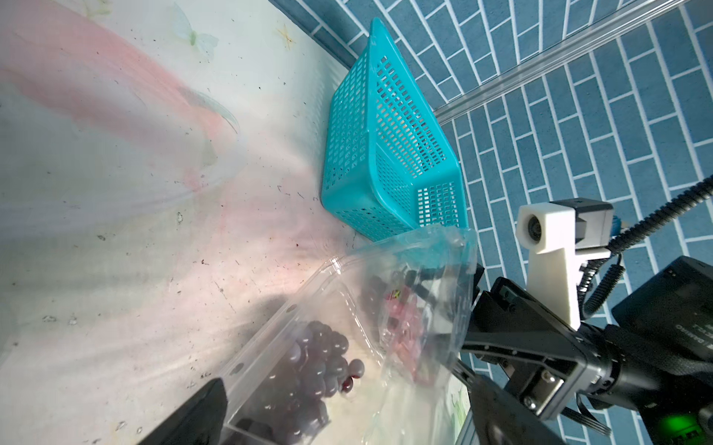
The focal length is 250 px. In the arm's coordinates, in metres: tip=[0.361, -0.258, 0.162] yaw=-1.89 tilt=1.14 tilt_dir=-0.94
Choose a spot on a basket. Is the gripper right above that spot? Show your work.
Basket: at (392, 183)
Going straight down, the gripper lands at: (189, 360)
Offset right in the picture ≈ 0.310 m
Offset up in the picture ≈ 0.287 m
Picture right, in the arm's axes = (cos(yaw), sin(yaw)) = (cos(-1.89), sin(-1.89)) = (-0.314, -0.949)
Picture up, in the arm's axes = (-sin(yaw), cos(yaw)) = (0.949, -0.314)
Move = offset right × picture right + offset up × picture up = 0.310 × (-0.314, -0.949) + 0.287 × (0.949, -0.314) = (0.175, -0.384) m
New position = tip + move = (0.361, -0.258) + (0.175, -0.384) = (0.536, -0.642) m
Length of the move = √(0.175² + (-0.384)²) = 0.422 m
Lined up (within 0.02 m)? 0.422 ≥ 0.02, so no
